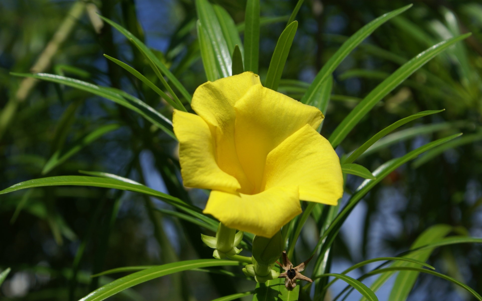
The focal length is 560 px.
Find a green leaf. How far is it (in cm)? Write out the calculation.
Position in the image: (113, 97)
Endpoints: (12, 72), (171, 123)
Size in pixels = sqrt((171 - 12)^2 + (123 - 72)^2) = 167 px
Actual size: about 6.9 cm
Depth = focal length * actual size / size in pixels = 560 * 6.9 / 167 = 23.1 cm
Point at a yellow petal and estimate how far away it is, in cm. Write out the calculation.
Position in the image: (224, 117)
Endpoints: (222, 78), (244, 188)
Size in pixels = sqrt((244 - 222)^2 + (188 - 78)^2) = 112 px
Actual size: about 3.7 cm
Depth = focal length * actual size / size in pixels = 560 * 3.7 / 112 = 18.5 cm
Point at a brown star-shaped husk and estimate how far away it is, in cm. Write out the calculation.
Position in the image: (292, 271)
Endpoints: (284, 251), (296, 285)
Size in pixels = sqrt((296 - 284)^2 + (285 - 251)^2) = 36 px
Actual size: about 1.3 cm
Depth = focal length * actual size / size in pixels = 560 * 1.3 / 36 = 20.2 cm
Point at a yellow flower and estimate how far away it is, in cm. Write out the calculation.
Position in the image: (255, 154)
Endpoints: (192, 105), (335, 203)
Size in pixels = sqrt((335 - 192)^2 + (203 - 105)^2) = 173 px
Actual size: about 5.5 cm
Depth = focal length * actual size / size in pixels = 560 * 5.5 / 173 = 17.8 cm
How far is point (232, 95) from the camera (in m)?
0.185
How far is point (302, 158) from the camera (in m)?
0.177
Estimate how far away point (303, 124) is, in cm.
18.7
